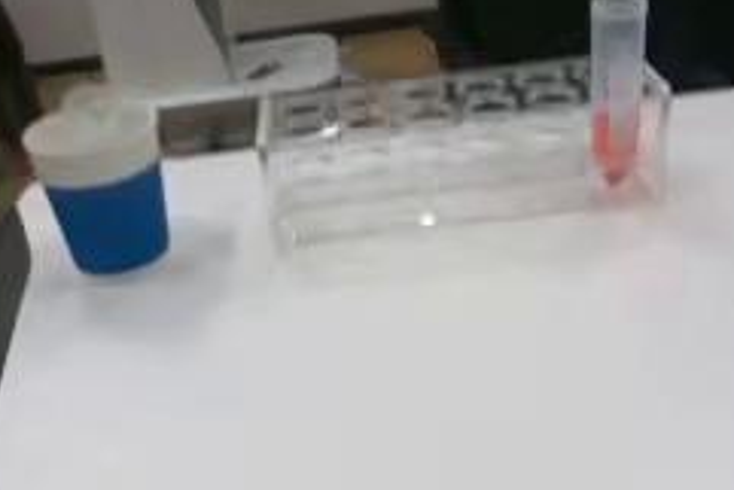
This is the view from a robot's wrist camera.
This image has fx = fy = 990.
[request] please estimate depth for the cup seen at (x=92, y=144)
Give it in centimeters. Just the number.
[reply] 58.9
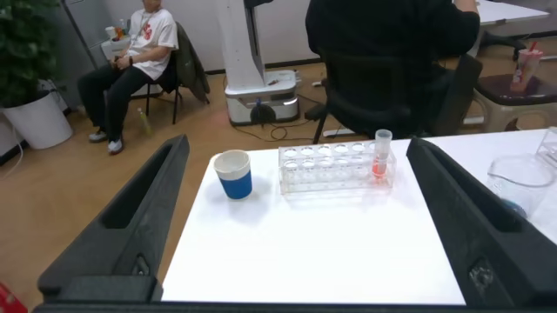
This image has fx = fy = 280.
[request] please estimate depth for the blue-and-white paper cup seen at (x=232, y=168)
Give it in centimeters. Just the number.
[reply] 61.0
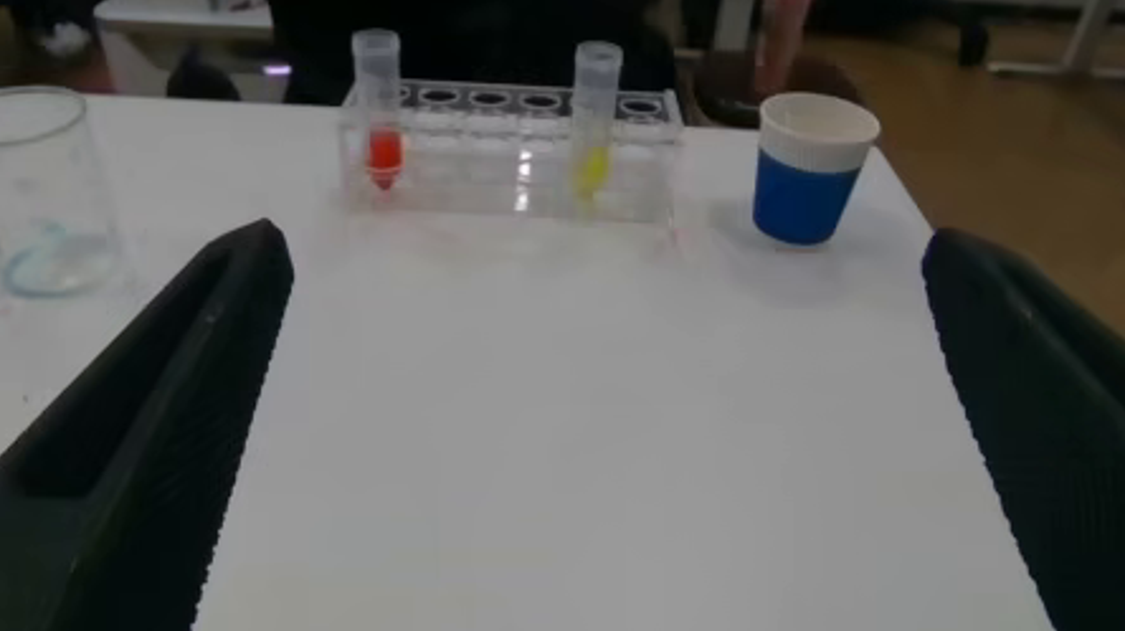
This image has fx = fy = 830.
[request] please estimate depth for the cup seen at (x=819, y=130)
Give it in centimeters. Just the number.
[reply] 55.1
